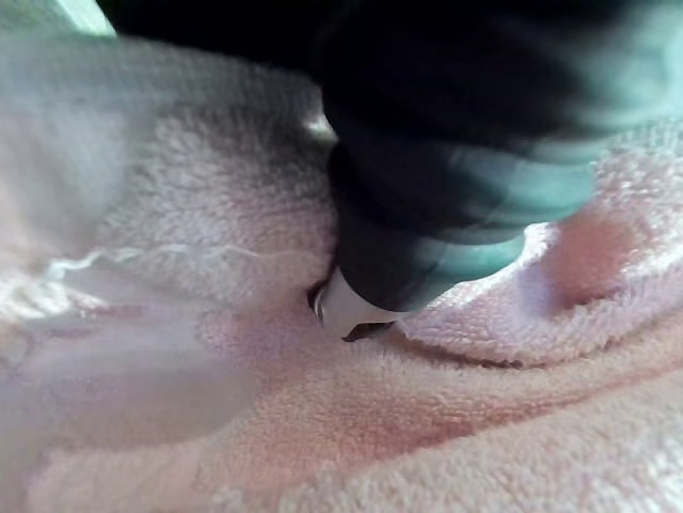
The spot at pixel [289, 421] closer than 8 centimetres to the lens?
No
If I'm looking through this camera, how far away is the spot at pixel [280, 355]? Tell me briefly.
Maybe 11.2 centimetres.
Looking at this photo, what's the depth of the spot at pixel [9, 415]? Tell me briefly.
About 9.5 centimetres.
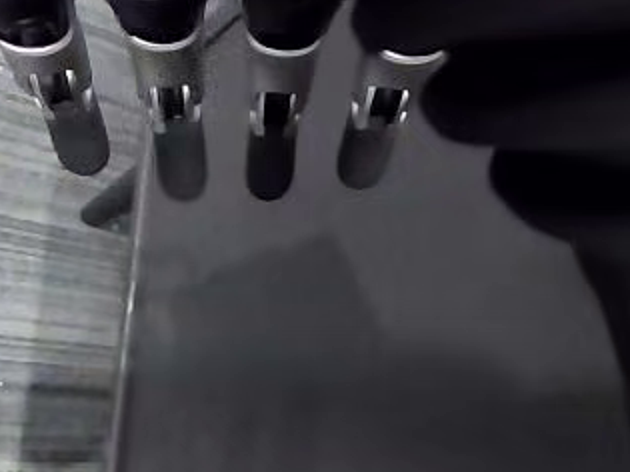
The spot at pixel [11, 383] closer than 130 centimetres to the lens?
Yes
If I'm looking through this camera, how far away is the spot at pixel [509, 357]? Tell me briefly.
Maybe 15.7 centimetres.
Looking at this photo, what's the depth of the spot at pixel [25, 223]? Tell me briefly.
About 55.4 centimetres.
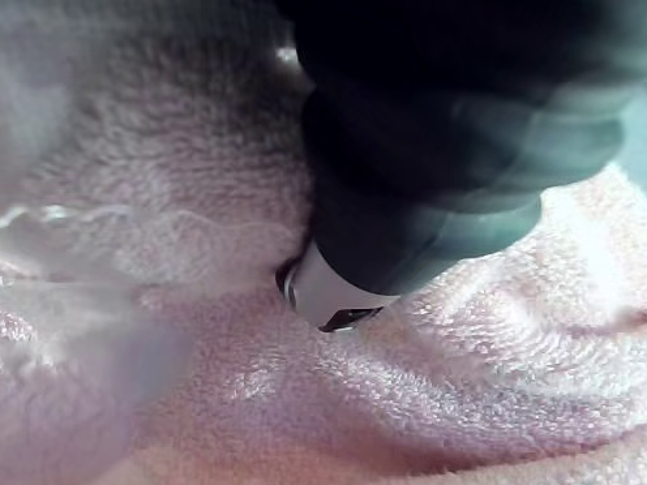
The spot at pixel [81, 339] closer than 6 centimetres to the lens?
No
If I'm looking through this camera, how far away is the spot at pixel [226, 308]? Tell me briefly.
Maybe 11.3 centimetres.
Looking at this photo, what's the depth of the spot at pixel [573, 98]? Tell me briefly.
About 5.6 centimetres.
